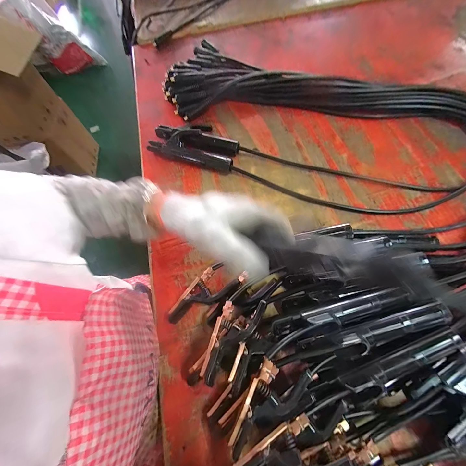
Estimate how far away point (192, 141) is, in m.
0.439
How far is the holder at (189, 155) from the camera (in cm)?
45.8
